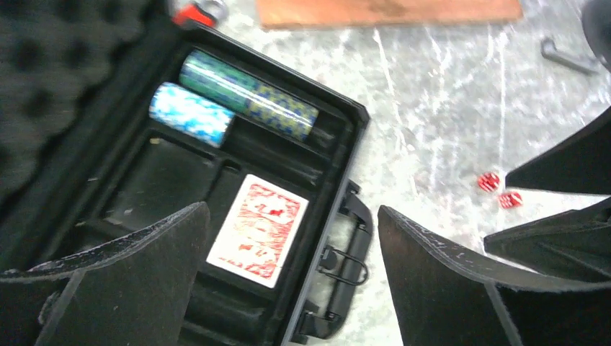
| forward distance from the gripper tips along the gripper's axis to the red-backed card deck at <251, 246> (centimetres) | 4.9 |
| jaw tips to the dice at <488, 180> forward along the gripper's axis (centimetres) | 16.9 |
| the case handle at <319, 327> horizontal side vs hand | right |
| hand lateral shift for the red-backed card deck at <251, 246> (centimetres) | 4.4 to the left |
